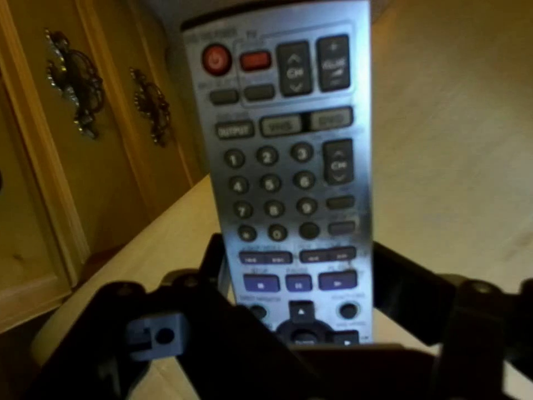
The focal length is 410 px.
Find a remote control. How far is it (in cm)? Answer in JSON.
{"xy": [278, 56], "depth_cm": 11.2}
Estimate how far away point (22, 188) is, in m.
0.30
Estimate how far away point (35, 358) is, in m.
0.34
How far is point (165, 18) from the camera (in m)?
0.66
